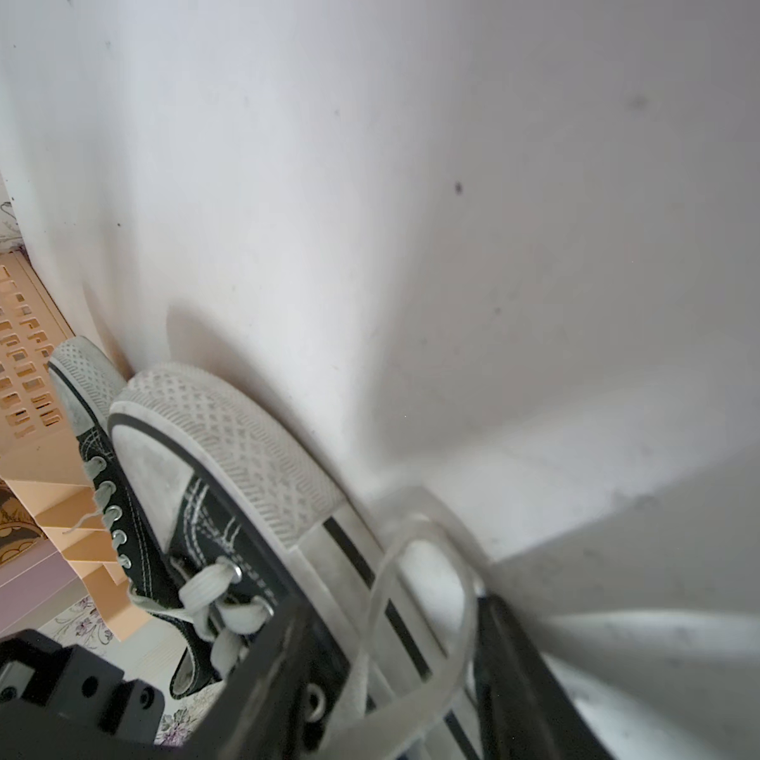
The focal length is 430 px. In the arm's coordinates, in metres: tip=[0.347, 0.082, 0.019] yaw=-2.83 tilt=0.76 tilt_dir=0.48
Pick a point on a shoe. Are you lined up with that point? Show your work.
Shoe: at (243, 508)
Spot straight below the gripper: (435, 565)
Offset right in the image ~ -0.049 m
Offset up in the image ~ 0.000 m
Image right, in the arm's axes = (cos(yaw), sin(yaw)) = (cos(-2.83), sin(-2.83)) = (-0.952, -0.307)
Image up, in the arm's axes = (-sin(yaw), cos(yaw)) = (0.307, -0.952)
Move = offset right * image right + offset up * image up = -0.049 * (-0.952, -0.307) + 0.000 * (0.307, -0.952) = (0.047, 0.015) m
New position = tip + move = (0.347, 0.082) + (0.047, 0.015) = (0.394, 0.097) m
Length of the move = sqrt(0.047**2 + 0.015**2) = 0.049 m
Lined up (within 0.02 m)? 0.049 >= 0.02, so no
